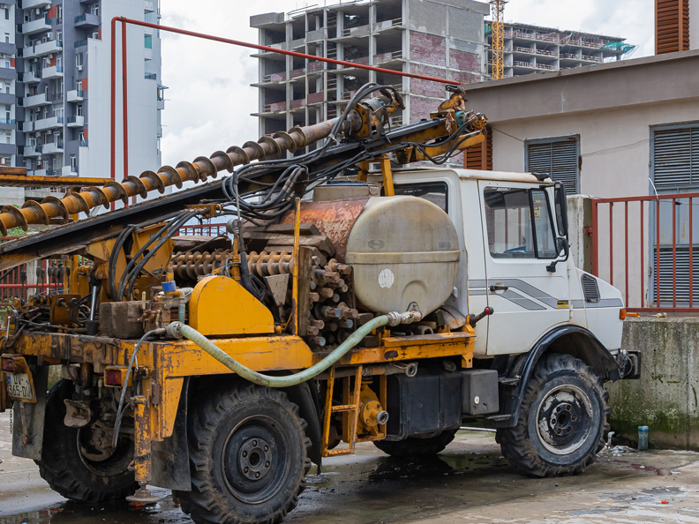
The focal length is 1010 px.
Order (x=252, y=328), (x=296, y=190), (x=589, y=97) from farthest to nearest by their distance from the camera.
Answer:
(x=589, y=97)
(x=296, y=190)
(x=252, y=328)

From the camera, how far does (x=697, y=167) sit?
13.0 m

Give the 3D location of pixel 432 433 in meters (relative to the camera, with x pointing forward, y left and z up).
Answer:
(8.80, -0.72, -1.49)

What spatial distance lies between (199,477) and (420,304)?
7.39 feet

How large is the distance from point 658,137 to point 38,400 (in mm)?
8974

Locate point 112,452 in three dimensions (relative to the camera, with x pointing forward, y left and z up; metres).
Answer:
(7.93, 1.87, -1.51)

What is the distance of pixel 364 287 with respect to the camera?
755cm

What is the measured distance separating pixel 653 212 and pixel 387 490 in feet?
20.3

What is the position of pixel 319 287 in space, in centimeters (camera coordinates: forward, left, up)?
(740, 22, -18)

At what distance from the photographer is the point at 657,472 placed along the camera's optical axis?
365 inches

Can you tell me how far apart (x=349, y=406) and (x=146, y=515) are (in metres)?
1.80

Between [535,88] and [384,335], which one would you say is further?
[535,88]

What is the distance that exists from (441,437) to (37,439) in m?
4.12

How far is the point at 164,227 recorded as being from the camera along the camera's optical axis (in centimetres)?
772

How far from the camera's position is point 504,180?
888cm

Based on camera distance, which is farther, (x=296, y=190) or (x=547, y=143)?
(x=547, y=143)

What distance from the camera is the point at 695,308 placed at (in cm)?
1084

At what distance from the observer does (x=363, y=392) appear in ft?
26.1

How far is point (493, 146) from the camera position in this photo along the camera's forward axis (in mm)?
14978

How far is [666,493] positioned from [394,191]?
3.38 m

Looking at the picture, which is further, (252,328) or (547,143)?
(547,143)

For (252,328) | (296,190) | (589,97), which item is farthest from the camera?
(589,97)

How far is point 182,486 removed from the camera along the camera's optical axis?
6.62 metres
